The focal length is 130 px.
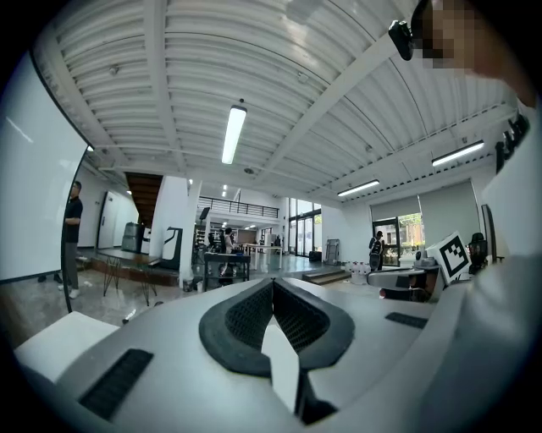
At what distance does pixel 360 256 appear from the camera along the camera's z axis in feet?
13.546

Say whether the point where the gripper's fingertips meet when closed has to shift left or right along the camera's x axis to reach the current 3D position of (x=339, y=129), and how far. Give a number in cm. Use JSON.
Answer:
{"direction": "right", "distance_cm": 105.2}

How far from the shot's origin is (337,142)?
6.403ft

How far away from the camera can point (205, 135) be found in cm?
192.7

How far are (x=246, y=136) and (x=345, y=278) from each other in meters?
4.953

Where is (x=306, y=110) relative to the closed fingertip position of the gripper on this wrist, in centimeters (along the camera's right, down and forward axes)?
(46.8, -149.8, 131.6)

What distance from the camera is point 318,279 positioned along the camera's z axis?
11.772ft

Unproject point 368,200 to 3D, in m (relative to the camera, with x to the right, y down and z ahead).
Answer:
(3.589, -0.589, 4.088)

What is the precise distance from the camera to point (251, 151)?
7.929 ft

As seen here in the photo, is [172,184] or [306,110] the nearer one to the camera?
[306,110]

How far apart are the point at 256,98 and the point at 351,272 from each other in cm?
553.0

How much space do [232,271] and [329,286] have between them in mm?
2692

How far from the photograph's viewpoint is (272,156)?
8.150 ft

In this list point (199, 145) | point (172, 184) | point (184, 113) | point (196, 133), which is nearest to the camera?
point (184, 113)

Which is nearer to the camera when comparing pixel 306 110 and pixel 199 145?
pixel 306 110

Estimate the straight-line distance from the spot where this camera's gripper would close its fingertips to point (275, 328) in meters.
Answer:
1.034

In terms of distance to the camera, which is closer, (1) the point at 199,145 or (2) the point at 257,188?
(1) the point at 199,145

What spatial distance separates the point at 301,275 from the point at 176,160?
4639 millimetres

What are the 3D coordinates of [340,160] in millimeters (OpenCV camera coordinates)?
(1459, -1199, 2444)

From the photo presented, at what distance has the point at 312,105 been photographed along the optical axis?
131.2cm

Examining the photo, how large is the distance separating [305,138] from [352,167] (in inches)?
58.01

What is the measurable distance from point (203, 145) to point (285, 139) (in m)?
1.590

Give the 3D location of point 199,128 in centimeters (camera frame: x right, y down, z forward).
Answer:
(-123.2, -147.8, 175.6)

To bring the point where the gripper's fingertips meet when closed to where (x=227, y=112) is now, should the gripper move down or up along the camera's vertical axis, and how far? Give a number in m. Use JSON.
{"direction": "up", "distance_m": 1.546}

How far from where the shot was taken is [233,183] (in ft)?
10.974

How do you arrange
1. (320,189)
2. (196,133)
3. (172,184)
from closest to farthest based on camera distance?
(196,133), (172,184), (320,189)

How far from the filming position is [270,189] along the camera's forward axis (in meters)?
3.794
